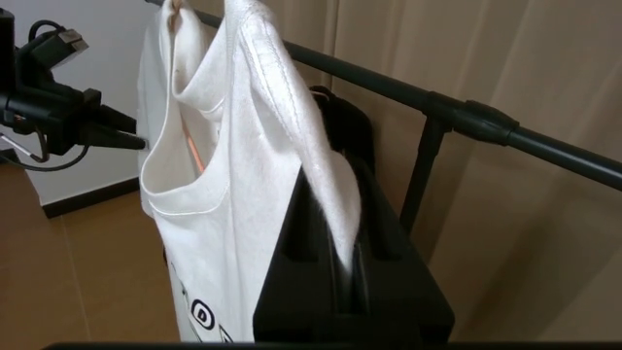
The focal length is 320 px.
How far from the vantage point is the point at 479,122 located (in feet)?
1.060

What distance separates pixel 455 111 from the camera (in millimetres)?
342

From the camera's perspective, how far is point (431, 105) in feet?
1.181
